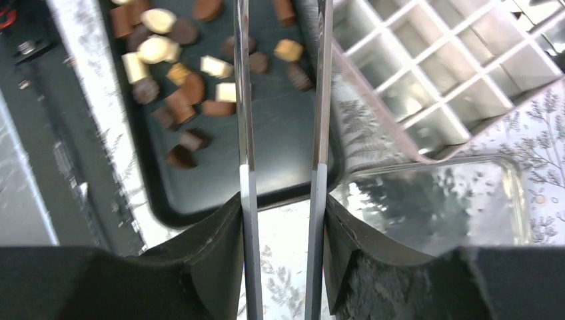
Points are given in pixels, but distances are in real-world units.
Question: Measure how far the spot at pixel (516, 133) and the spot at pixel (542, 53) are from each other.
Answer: 8.4 centimetres

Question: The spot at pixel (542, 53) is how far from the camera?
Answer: 25.5 centimetres

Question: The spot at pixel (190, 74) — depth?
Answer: 34.2 centimetres

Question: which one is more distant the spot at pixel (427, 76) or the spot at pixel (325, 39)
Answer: the spot at pixel (427, 76)

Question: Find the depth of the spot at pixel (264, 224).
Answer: 35.0 centimetres

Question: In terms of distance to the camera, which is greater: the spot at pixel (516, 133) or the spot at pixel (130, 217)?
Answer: the spot at pixel (130, 217)

